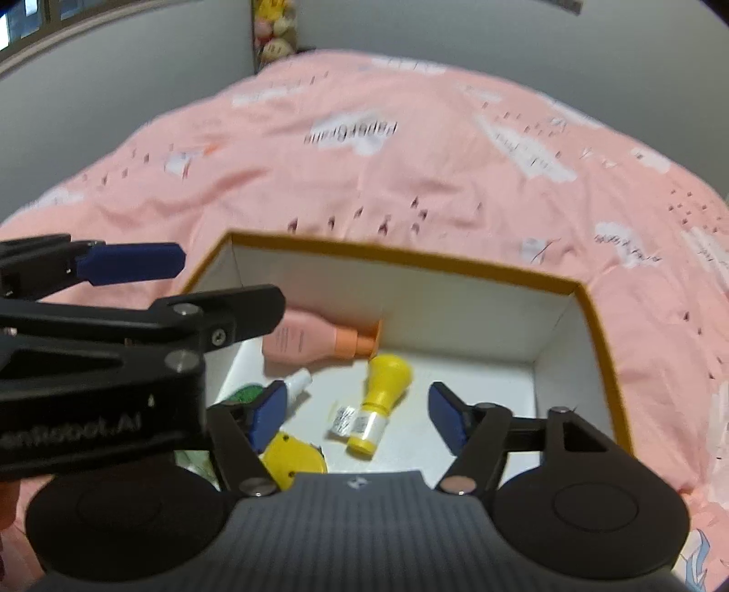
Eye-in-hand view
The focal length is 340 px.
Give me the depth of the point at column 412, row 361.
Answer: The depth is 12in.
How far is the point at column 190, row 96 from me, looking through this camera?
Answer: The depth is 54in.
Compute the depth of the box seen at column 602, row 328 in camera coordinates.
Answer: 8in, roughly.
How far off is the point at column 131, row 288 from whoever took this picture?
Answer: It's about 12in away.
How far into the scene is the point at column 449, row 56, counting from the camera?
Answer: The point at column 449, row 56 sits about 59in away.
